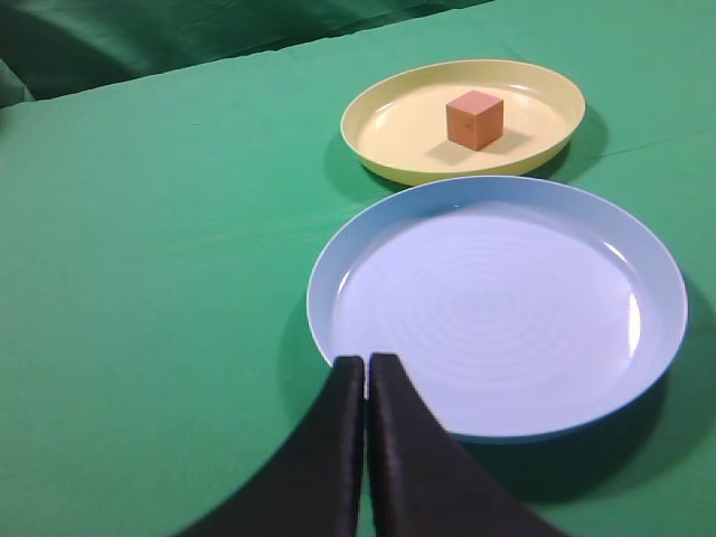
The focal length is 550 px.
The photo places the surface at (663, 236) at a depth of 0.343 m.
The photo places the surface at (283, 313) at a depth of 0.340 m.
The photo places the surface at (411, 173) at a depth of 0.403 m.
